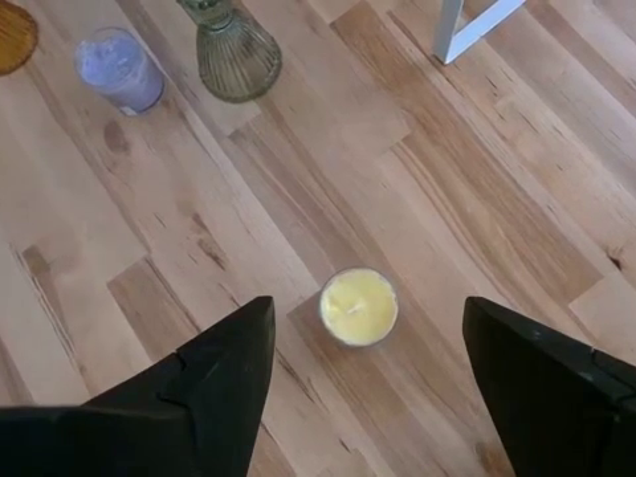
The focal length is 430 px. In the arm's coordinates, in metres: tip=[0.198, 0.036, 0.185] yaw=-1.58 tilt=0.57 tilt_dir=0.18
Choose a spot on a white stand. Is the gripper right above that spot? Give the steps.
White stand: at (448, 40)
Spot straight below the gripper: (386, 322)
Error right in the image ≈ 0.050 m
Error up in the image ≈ 0.204 m
Image right, in the arm's axes = (cos(yaw), sin(yaw)) = (cos(-1.58), sin(-1.58)) = (-0.009, -1.000)
Image up, in the arm's axes = (-sin(yaw), cos(yaw)) = (1.000, -0.009)
Move = error right * image right + error up * image up = 0.050 * (-0.009, -1.000) + 0.204 * (1.000, -0.009) = (0.204, -0.052) m
New position = tip + move = (0.198, 0.036) + (0.204, -0.052) = (0.402, -0.016) m
Distance to move = sqrt(0.204^2 + (-0.052)^2) = 0.211 m
Lined up (within 0.02 m)? 0.211 >= 0.02, so no
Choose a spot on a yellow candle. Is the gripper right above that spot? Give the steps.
Yellow candle: at (359, 309)
Spot straight below the gripper: (386, 322)
Error right in the image ≈ -0.016 m
Error up in the image ≈ 0.008 m
Image right, in the arm's axes = (cos(yaw), sin(yaw)) = (cos(-1.58), sin(-1.58)) = (-0.009, -1.000)
Image up, in the arm's axes = (-sin(yaw), cos(yaw)) = (1.000, -0.009)
Move = error right * image right + error up * image up = -0.016 * (-0.009, -1.000) + 0.008 * (1.000, -0.009) = (0.008, 0.016) m
New position = tip + move = (0.198, 0.036) + (0.008, 0.016) = (0.206, 0.052) m
Distance to move = sqrt(0.008^2 + 0.016^2) = 0.018 m
Lined up (within 0.02 m)? 0.018 < 0.02, so yes
